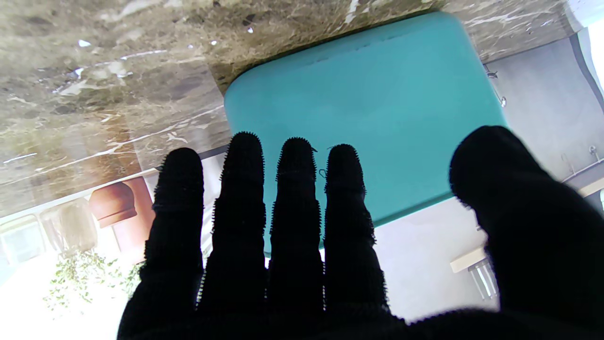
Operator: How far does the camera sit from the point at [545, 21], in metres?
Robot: 0.401 metres
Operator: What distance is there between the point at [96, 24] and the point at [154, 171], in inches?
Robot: 17.5 inches
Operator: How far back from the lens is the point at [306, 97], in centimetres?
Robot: 19.5 centimetres
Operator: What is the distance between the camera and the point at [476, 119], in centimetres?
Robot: 20.0 centimetres
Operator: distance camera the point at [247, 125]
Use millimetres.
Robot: 203 millimetres
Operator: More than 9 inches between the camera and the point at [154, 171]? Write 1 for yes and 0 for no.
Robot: 1
